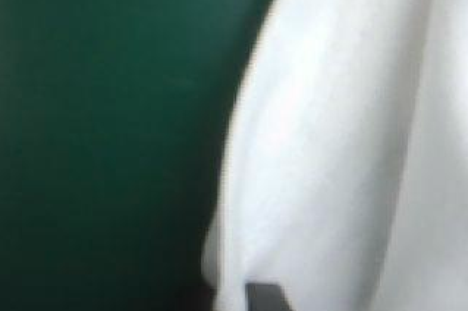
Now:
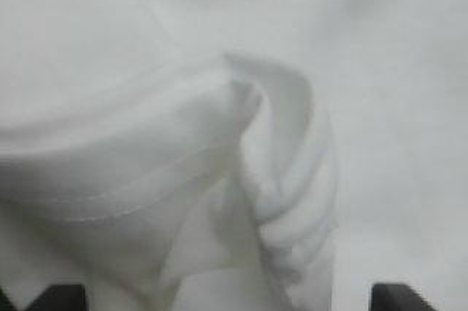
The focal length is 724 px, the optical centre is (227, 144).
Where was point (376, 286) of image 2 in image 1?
on the gripper
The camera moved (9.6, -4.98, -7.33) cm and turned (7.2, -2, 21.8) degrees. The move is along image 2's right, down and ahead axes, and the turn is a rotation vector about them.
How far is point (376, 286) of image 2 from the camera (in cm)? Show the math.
Match in image 1: it moves with the camera, so can't triangulate
Depth: about 11.6 cm
